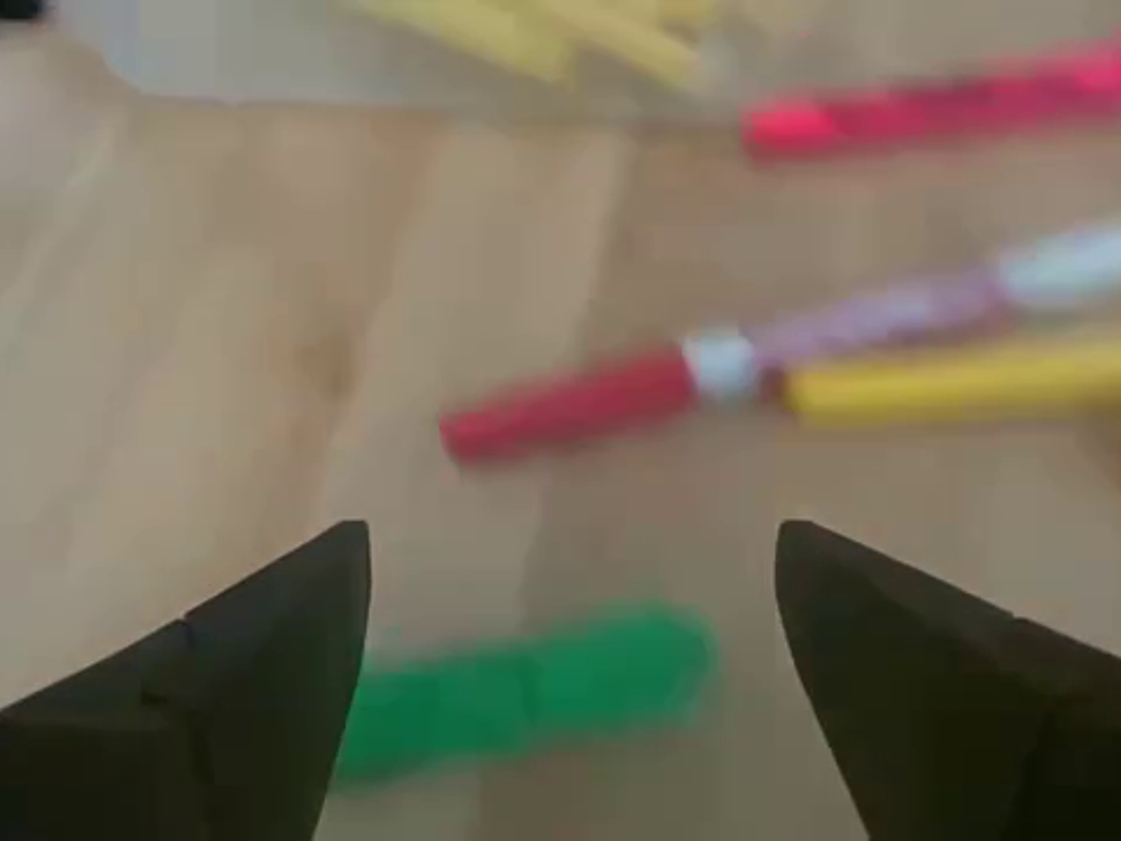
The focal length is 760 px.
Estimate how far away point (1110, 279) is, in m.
0.14
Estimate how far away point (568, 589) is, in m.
0.13
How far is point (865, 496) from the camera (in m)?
0.13
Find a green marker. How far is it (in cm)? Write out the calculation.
Location: (526, 687)
Endpoints: (513, 640), (533, 748)
Span in the image = √((533 − 513)² + (748 − 640)²) = 110 px
Real span ≈ 1.6 cm
Depth = focal length × real span ÷ span in the image = 760 × 1.6 ÷ 110 = 11.1 cm
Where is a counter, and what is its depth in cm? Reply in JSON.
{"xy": [120, 351], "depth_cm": 15.9}
